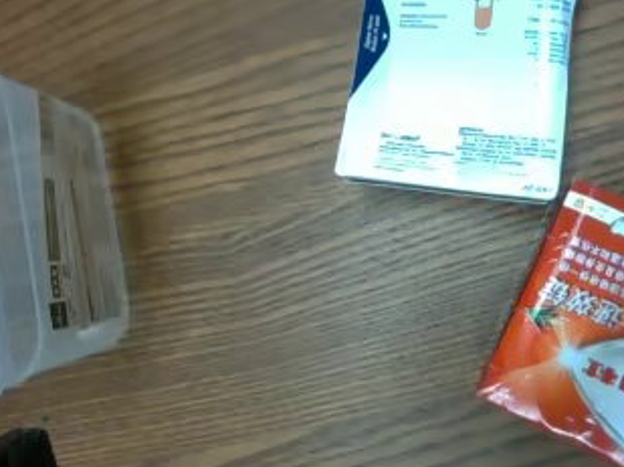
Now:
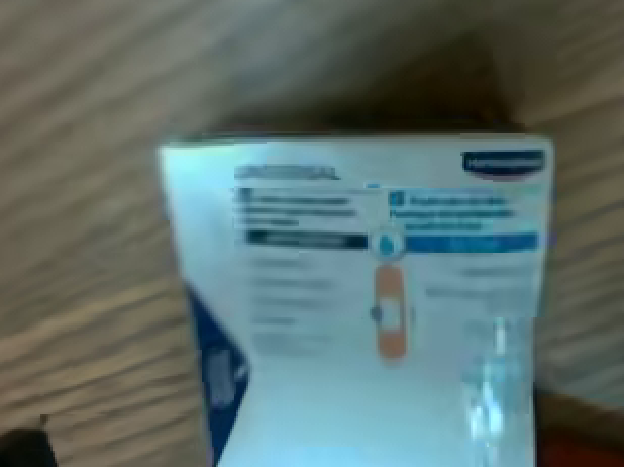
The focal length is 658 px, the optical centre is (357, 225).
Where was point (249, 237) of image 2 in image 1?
out of view
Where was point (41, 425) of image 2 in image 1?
[222, 136]
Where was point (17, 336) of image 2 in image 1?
[230, 67]
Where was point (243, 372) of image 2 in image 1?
[386, 37]
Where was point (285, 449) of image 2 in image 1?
[400, 91]
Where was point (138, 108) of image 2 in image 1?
out of view
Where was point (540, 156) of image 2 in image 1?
out of view
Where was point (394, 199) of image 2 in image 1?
out of view
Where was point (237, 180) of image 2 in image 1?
out of view
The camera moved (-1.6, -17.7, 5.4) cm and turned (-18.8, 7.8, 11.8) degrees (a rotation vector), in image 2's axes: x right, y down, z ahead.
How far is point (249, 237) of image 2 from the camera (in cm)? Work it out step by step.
In image 1: out of view, so can't triangulate
Depth ≈ 14.2 cm
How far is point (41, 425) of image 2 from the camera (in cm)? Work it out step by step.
In image 1: (222, 136)
Lens distortion: small
With the camera's turn undone = (222, 136) rotated by (18.8, -7.8, -11.8) degrees = (64, -65)
Shift in y = -65 - 425 = -490 px
Pixels from centre = -65 - 225 = -290 px
Depth = (focal length * move down - pixels from centre * move ahead) / shift = (658 * (-17.7) - (-290) * 5.4) / (-490) = (-11646.6 - (-1566)) / (-490) = -10080.6 / (-490) = 20.6 cm
